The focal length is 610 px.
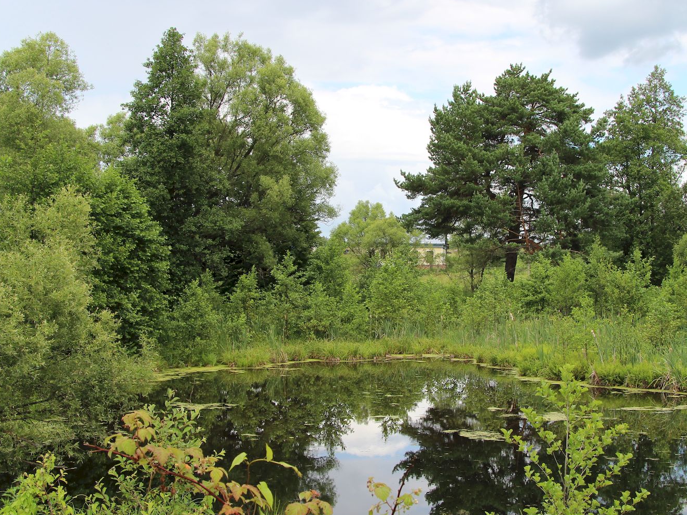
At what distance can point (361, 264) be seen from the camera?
113ft

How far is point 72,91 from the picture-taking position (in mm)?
28696

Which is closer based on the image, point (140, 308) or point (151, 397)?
point (151, 397)

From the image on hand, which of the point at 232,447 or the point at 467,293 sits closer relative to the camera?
the point at 232,447

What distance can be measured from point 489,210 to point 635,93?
15.4 metres

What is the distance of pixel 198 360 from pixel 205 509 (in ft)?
41.3

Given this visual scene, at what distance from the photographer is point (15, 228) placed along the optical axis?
11.0 metres

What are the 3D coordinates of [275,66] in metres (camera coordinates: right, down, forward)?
(-2.82, -8.07, 26.00)

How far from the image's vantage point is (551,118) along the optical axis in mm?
27116

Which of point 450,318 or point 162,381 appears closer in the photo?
point 162,381

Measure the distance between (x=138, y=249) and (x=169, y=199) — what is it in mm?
5761

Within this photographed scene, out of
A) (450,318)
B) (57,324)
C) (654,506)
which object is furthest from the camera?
(450,318)

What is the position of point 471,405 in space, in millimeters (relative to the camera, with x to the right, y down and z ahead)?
(2248, 2592, 10404)

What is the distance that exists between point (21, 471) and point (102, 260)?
7606mm

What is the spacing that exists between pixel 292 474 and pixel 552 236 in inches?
852

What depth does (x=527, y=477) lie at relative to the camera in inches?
170

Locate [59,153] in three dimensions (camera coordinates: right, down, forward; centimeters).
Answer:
(-657, -241, 1463)

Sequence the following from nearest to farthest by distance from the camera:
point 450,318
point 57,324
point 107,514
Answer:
point 107,514 < point 57,324 < point 450,318

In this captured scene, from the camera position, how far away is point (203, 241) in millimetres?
21987

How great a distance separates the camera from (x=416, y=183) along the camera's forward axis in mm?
27422

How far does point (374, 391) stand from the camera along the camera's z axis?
1214cm

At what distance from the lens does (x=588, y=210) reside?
2570cm

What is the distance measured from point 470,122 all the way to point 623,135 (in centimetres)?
1206
